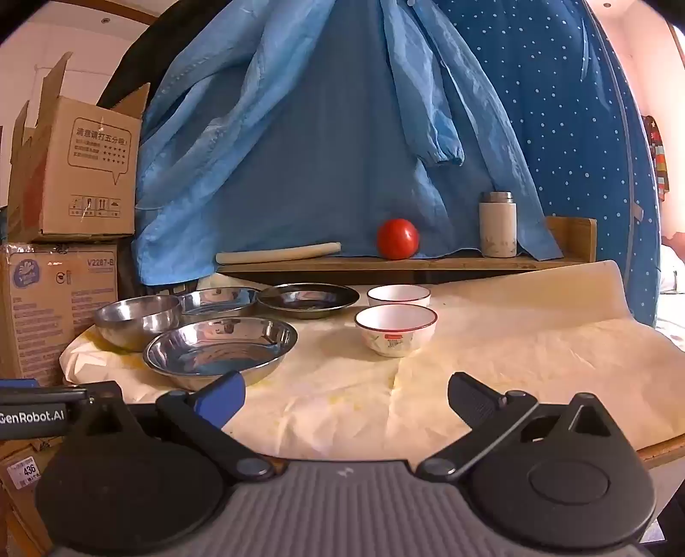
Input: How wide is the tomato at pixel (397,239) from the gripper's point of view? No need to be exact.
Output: 7 centimeters
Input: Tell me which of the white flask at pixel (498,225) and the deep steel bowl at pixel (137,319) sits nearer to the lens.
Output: the deep steel bowl
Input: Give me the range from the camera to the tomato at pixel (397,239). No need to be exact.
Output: 48 centimeters
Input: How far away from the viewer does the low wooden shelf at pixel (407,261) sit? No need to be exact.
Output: 50 centimeters
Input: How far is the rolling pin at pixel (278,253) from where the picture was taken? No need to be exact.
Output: 56 centimeters
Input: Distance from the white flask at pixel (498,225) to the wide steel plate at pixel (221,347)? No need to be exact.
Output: 43 centimeters
